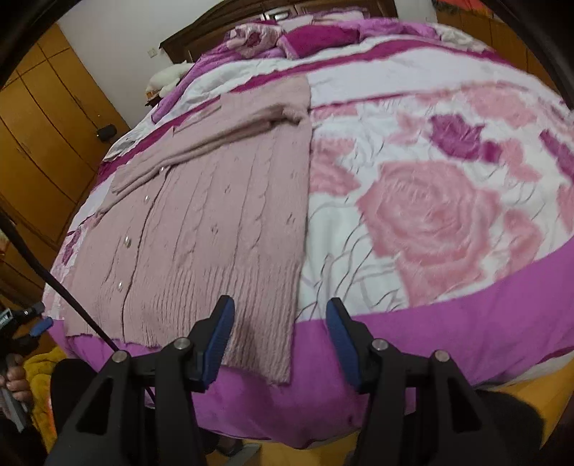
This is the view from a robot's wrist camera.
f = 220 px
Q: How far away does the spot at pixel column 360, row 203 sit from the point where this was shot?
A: 15 cm.
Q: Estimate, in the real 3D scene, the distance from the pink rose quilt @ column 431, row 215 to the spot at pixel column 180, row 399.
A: ~17 cm
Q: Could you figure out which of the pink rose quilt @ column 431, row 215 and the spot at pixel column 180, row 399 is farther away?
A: The pink rose quilt @ column 431, row 215 is deeper.
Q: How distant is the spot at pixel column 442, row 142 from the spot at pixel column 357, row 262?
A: Around 15 cm, point to point.
